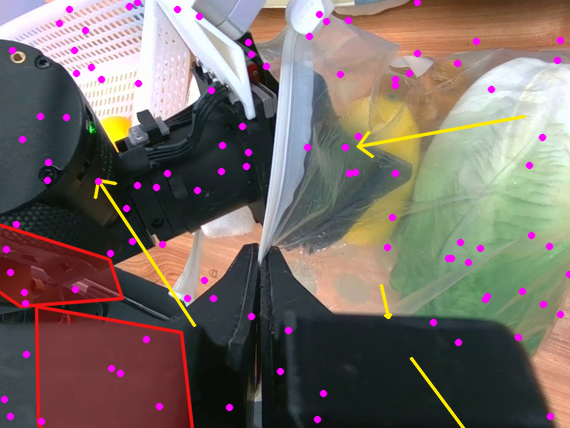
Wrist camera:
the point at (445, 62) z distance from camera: 32.9 centimeters
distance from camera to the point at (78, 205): 13.4 centimeters
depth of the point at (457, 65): 32.3 centimeters
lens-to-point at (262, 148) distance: 17.2 centimeters
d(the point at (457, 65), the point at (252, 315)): 31.7 centimeters
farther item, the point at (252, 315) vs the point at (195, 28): the point at (195, 28)
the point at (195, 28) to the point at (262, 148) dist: 5.6 centimeters
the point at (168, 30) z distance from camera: 37.6 centimeters
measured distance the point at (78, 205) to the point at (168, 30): 30.6 centimeters
